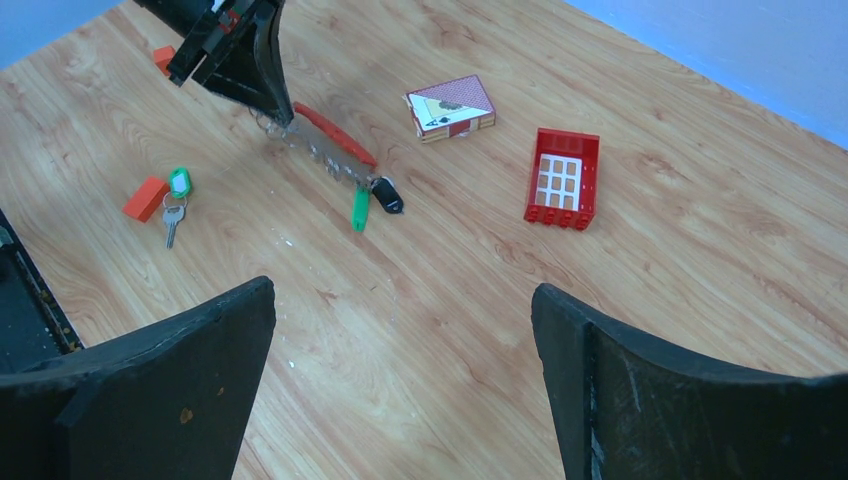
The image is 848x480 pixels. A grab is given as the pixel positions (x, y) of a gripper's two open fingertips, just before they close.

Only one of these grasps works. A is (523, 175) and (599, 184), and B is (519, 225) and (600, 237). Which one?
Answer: A

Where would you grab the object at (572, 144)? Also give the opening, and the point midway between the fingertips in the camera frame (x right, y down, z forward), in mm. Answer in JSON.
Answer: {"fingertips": [[519, 179], [603, 192]], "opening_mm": 87, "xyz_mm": [150, -55, 455]}

